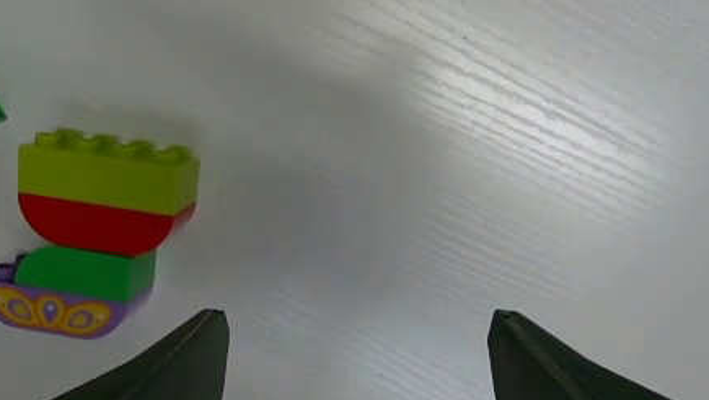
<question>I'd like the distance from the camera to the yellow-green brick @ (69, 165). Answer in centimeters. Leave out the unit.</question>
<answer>25.0</answer>
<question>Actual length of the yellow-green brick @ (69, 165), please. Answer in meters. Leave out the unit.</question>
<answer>0.068</answer>
